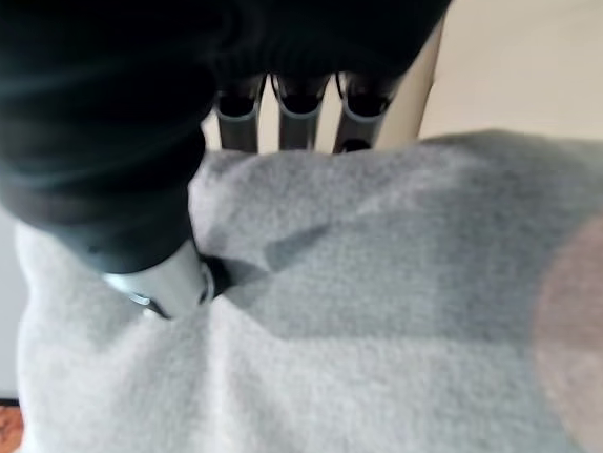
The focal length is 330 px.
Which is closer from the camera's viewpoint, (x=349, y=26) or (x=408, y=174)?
(x=349, y=26)

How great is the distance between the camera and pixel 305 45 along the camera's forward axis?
71 mm

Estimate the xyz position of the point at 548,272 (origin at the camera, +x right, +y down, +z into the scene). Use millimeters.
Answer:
(63, 12, 90)

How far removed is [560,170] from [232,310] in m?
0.099

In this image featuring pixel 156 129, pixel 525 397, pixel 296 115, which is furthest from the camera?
pixel 296 115

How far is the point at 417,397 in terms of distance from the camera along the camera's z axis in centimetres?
8.5

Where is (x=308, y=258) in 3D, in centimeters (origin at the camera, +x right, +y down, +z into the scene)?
(0.2, 0.9, 9.9)

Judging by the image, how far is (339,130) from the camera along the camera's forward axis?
0.453 feet

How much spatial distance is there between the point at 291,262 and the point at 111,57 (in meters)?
0.069

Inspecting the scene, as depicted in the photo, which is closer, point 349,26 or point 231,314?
point 349,26

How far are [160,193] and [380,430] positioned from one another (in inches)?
3.07

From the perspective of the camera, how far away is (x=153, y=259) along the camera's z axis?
0.072 metres

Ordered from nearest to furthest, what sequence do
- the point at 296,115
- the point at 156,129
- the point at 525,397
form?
1. the point at 156,129
2. the point at 525,397
3. the point at 296,115

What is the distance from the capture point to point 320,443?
3.39 inches

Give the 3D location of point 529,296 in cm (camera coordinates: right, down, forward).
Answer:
(5.8, 1.8, 8.9)

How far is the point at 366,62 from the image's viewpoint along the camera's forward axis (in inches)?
3.21

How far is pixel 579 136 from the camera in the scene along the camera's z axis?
0.285 meters

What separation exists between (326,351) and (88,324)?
7.8 cm

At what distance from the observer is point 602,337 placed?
0.084m

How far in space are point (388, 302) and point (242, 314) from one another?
0.140ft

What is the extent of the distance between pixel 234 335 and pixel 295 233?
1.42 inches

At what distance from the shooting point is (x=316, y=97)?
5.00 inches

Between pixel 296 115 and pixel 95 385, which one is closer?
pixel 95 385
